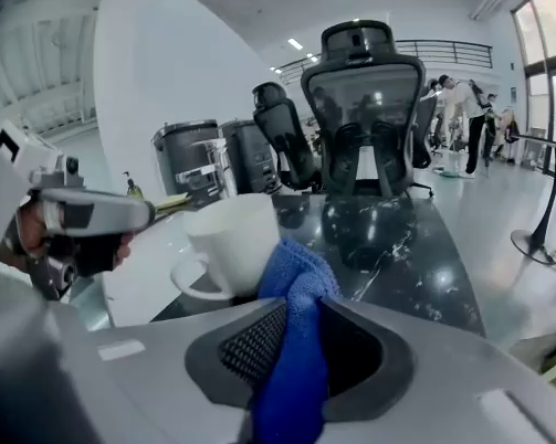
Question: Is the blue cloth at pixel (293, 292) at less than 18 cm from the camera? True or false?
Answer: true

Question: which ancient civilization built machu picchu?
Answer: machu picchu was built by the inca.

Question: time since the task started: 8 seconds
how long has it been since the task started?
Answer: it's been 8 seconds since the task started.

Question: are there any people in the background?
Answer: yes, there are a few people in the background on the right.

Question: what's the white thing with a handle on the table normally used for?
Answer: drinking hot drinks

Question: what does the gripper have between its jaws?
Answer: it's holding a blue cloth.

